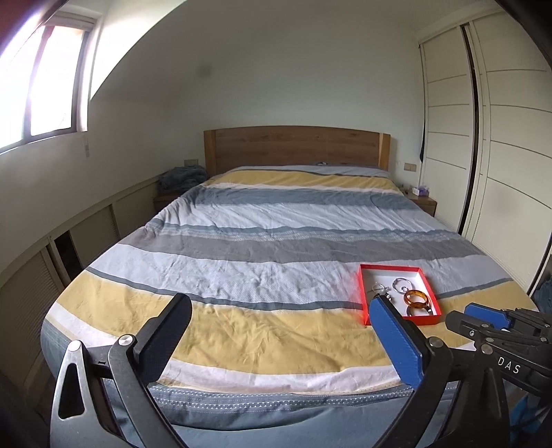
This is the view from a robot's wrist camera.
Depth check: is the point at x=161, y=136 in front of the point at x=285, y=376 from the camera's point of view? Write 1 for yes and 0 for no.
0
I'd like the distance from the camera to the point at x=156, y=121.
5.3 ft
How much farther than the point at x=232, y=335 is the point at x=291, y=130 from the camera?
4.7 ft
